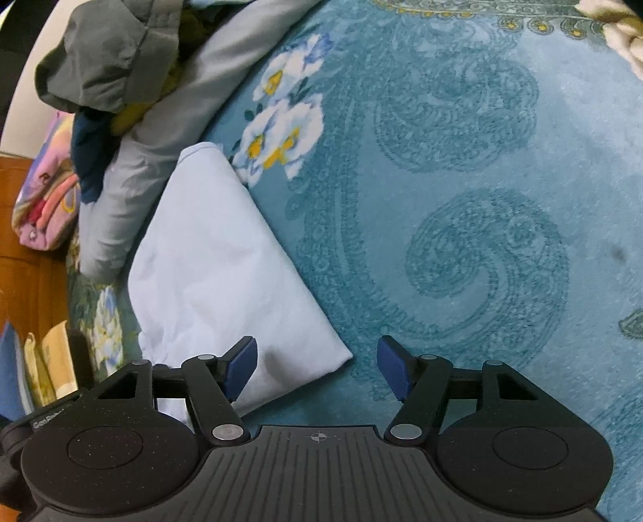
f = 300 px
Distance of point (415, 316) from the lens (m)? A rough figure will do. 0.16 metres
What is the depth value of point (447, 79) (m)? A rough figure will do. 0.16 metres
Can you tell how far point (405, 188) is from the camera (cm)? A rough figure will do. 17 centimetres
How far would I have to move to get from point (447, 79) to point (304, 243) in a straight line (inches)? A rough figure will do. 6 inches
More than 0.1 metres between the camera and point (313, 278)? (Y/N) Y
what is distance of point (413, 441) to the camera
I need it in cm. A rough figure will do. 5 centimetres
